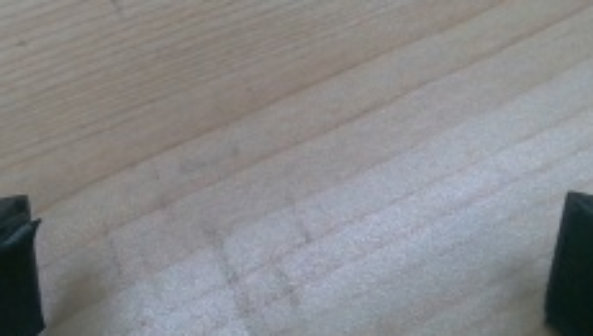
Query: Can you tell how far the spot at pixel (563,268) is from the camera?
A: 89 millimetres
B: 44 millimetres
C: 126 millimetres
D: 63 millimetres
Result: A
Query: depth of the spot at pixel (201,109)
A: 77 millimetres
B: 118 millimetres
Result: B
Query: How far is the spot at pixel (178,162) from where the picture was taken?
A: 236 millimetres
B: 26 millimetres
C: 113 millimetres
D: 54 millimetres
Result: C
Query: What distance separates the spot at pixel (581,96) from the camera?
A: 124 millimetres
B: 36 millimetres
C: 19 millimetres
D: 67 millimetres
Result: A
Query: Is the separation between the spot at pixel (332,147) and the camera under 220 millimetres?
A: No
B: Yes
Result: B
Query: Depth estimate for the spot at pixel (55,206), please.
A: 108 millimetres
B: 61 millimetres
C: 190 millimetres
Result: A
